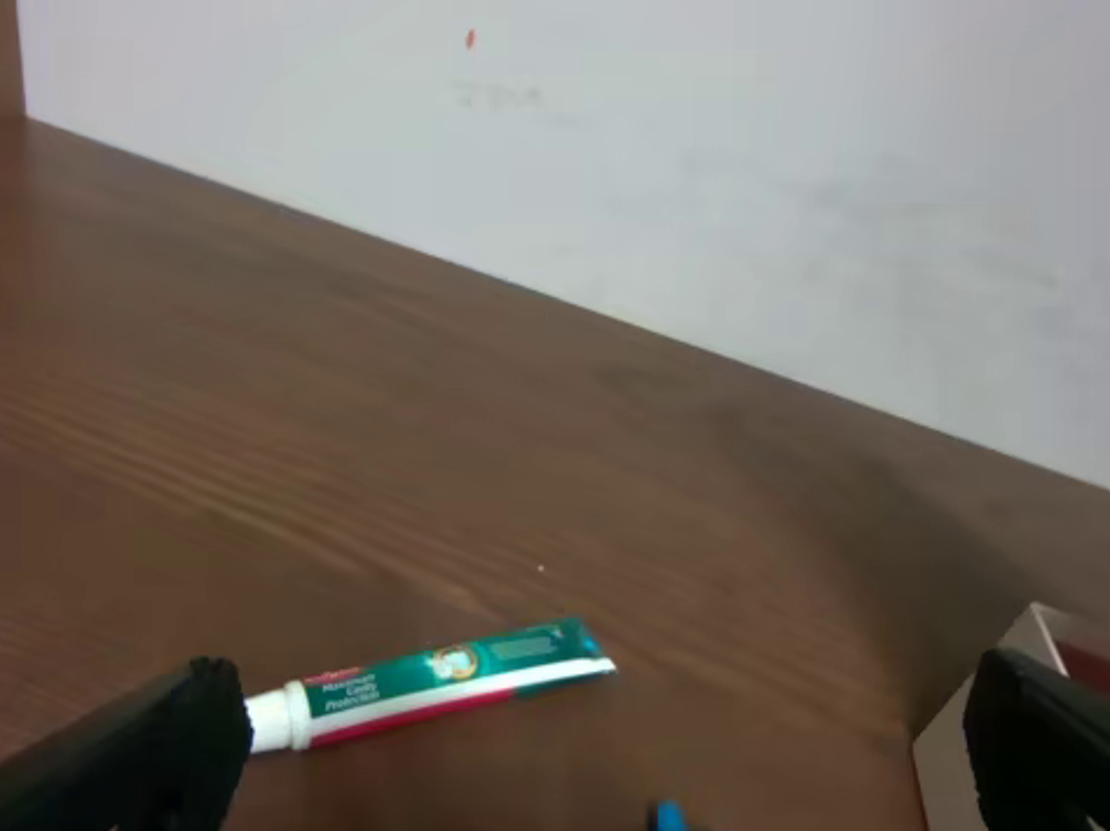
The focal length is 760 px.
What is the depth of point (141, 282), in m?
0.460
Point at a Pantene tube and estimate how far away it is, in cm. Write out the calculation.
Pixel: (336, 705)
Edges: (421, 654), (434, 714)
Span in the image = √((434 - 421)² + (714 - 654)²) = 61 px
True span ≈ 2.1 cm
Depth = focal length × true span / span in the image = 760 × 2.1 / 61 = 26.2 cm
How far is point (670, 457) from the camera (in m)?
0.470
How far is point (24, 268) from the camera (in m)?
0.435
